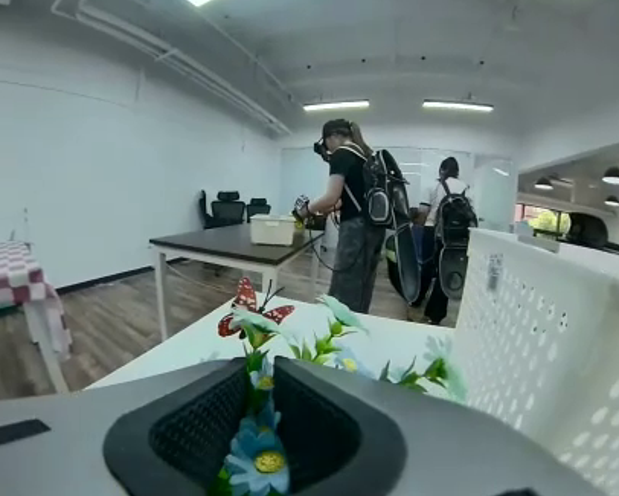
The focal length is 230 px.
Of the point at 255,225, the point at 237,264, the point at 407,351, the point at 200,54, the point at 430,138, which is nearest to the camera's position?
the point at 407,351

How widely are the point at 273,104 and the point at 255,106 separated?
1.183 meters

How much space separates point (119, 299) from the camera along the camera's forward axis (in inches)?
68.21

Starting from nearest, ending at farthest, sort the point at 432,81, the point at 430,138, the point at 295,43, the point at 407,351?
the point at 407,351 → the point at 295,43 → the point at 432,81 → the point at 430,138

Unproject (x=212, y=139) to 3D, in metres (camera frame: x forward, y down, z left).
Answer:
(3.404, -1.848, 1.581)

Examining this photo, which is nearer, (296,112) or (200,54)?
(200,54)

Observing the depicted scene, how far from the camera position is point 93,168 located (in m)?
1.713

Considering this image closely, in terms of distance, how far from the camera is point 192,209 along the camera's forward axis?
324.7 centimetres

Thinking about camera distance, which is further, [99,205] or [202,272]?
[202,272]

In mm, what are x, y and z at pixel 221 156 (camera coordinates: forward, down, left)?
(3694, -1644, 1517)

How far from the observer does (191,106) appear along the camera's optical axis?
9.297ft

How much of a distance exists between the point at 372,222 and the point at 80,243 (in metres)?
2.763

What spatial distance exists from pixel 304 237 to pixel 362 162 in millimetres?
610

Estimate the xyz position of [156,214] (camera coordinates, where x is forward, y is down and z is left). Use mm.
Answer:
(2615, -452, 2033)

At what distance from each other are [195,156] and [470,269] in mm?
3733

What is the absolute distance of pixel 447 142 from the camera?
4454 mm

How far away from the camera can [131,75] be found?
6.006 feet

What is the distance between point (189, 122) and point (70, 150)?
5.966 ft

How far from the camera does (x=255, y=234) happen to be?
123.2 centimetres

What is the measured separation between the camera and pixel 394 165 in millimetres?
1258

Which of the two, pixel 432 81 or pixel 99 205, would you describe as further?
pixel 432 81

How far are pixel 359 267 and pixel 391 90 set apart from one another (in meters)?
4.877

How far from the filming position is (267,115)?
4.054 metres
